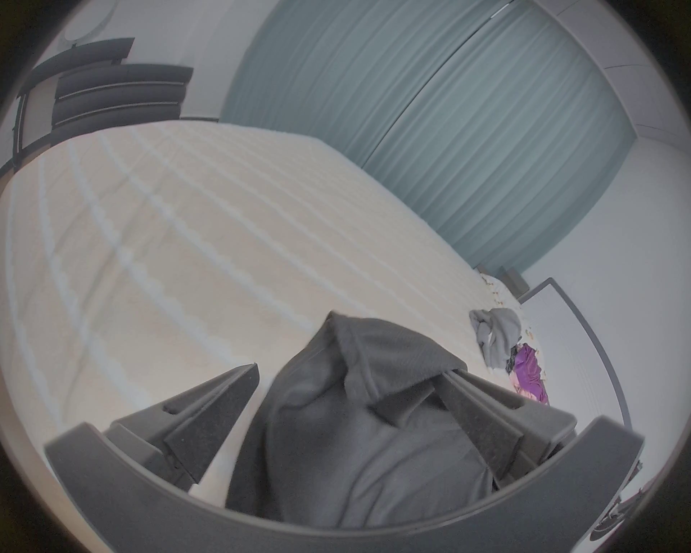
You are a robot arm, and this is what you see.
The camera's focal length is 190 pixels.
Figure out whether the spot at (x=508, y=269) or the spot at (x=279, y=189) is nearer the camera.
spot at (x=279, y=189)
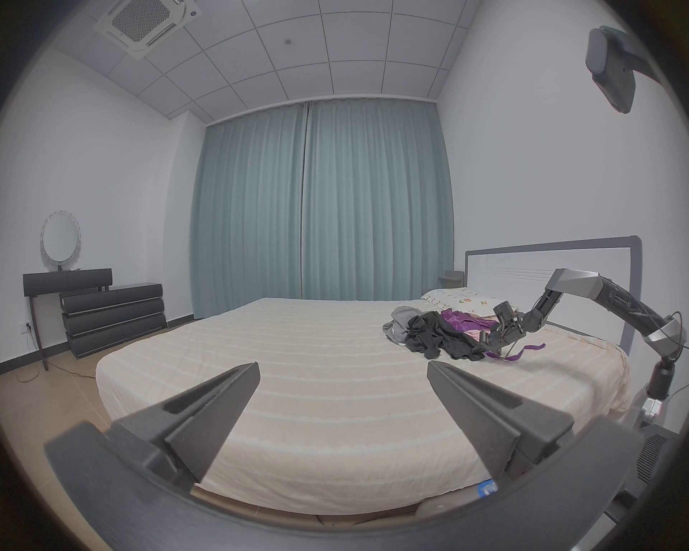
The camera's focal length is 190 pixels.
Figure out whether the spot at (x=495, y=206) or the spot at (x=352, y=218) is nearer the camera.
spot at (x=495, y=206)
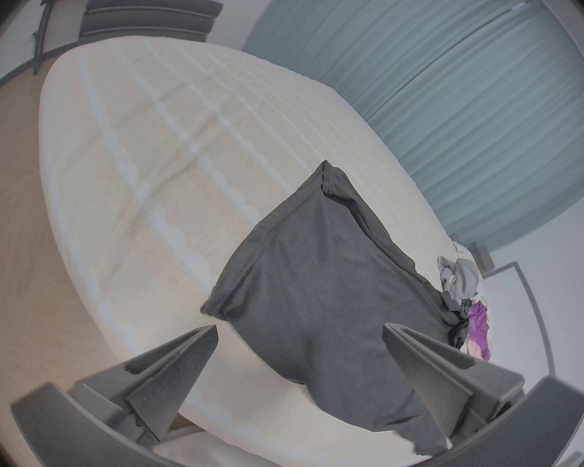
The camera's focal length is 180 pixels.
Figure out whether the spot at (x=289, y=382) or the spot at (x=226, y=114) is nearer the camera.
spot at (x=289, y=382)
